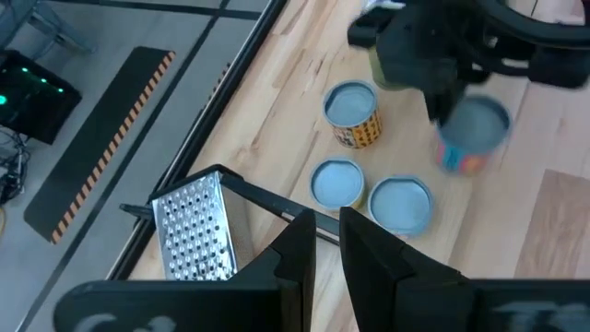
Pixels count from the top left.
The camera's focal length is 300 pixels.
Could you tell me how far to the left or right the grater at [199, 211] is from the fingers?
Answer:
14.5 centimeters to the left
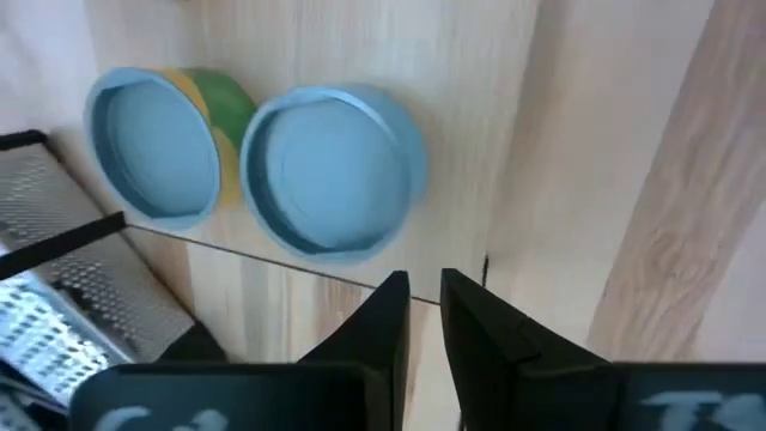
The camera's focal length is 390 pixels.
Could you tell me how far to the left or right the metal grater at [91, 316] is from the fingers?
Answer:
19.8 centimeters to the left
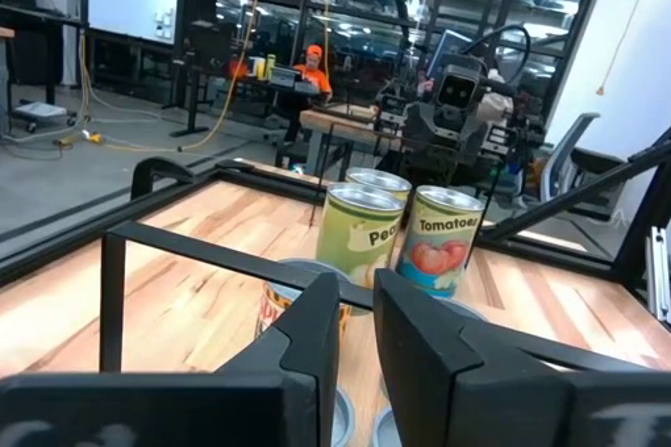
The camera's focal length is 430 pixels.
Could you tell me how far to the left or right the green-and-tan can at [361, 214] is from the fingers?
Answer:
2.6 centimeters to the right
